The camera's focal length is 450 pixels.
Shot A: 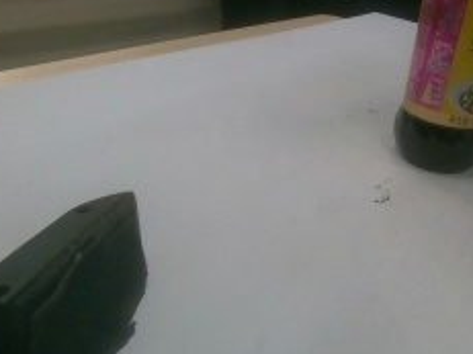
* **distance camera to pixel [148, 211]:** 250 mm.
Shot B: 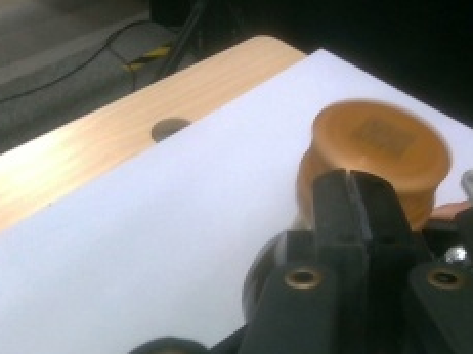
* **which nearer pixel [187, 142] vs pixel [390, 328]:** Pixel [390, 328].
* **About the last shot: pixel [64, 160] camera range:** 465 mm.
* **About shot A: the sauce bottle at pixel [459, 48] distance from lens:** 241 mm.
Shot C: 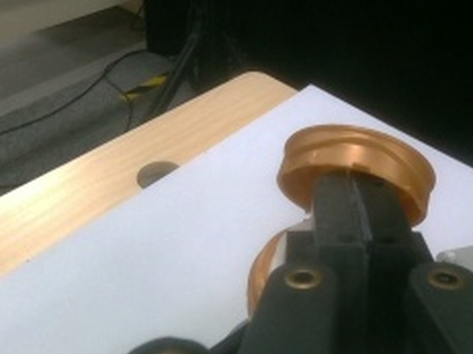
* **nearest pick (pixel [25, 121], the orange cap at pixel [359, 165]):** The orange cap at pixel [359, 165].
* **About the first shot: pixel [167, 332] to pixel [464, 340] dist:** 122 mm.
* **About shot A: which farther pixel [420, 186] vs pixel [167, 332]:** Pixel [420, 186].
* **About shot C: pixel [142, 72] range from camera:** 1820 mm.
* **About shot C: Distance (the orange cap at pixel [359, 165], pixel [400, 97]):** 935 mm.
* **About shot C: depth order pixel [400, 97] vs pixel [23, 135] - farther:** Pixel [23, 135].
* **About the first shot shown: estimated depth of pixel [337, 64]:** 456 mm.
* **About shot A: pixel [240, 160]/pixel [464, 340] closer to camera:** Pixel [464, 340].
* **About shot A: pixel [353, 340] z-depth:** 175 mm.
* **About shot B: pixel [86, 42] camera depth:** 1774 mm.
